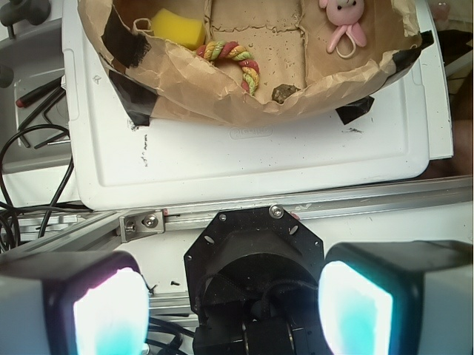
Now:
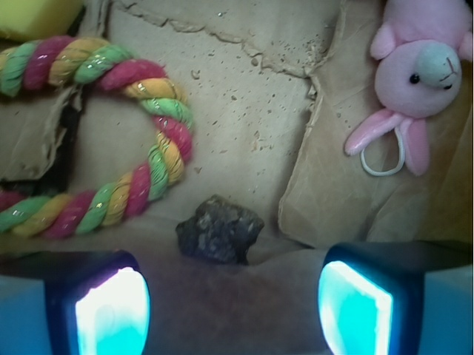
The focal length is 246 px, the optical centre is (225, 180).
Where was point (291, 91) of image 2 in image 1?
[293, 37]
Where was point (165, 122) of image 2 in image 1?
[247, 61]
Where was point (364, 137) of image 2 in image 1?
[332, 41]
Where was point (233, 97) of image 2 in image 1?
[270, 48]
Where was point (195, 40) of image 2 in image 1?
[247, 32]
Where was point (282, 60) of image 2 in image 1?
[284, 26]
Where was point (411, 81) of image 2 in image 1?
[338, 9]
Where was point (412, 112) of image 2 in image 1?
[348, 21]
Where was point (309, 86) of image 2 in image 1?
[300, 31]
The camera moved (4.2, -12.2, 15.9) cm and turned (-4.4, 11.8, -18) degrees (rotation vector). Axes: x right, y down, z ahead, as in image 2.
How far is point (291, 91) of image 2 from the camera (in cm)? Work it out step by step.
In image 1: (293, 37)
Lens distortion: too large to triangulate
Estimated depth ≈ 13.1 cm
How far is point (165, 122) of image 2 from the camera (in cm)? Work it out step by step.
In image 1: (247, 61)
Lens distortion: small
Corrected for the turn = (247, 61) rotated by (4.4, -11.8, 18) degrees = (237, 44)
Parallax in y = 44 - 122 = -78 px
Pixels from centre = 44 - 180 = -136 px
Depth = (focal length * move down - pixels from centre * move ahead) / parallax = (246 * (-12.2) - (-136) * 15.9) / (-78) = (-3001.2 - (-2162.4)) / (-78) = -838.8 / (-78) = 10.8 cm
